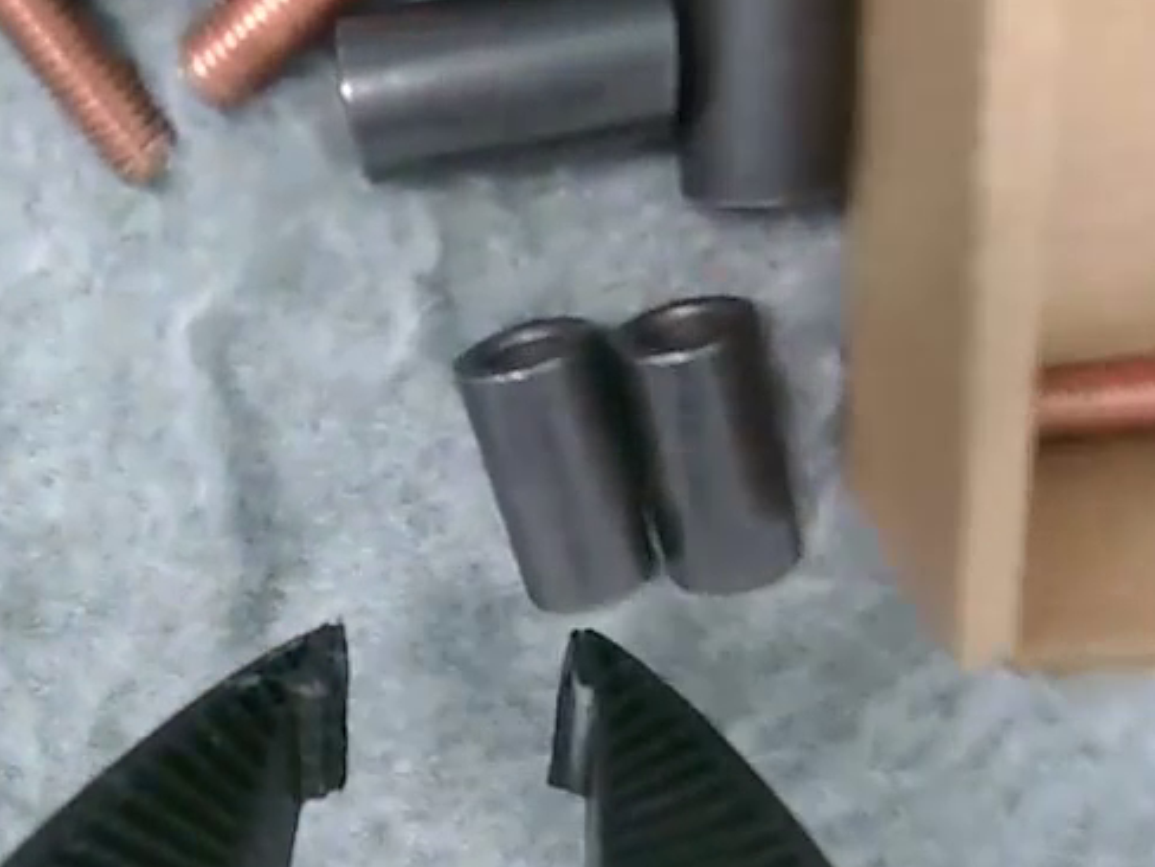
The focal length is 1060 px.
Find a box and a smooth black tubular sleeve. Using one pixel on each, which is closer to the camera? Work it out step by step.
Box: pixel (1016, 204), depth ≈ 8.7 cm
Smooth black tubular sleeve: pixel (562, 58), depth ≈ 10.9 cm
Depths: 8.7 < 10.9
Closer to the camera: box
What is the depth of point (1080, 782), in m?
0.17
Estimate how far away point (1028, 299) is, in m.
0.09
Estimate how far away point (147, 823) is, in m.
0.09
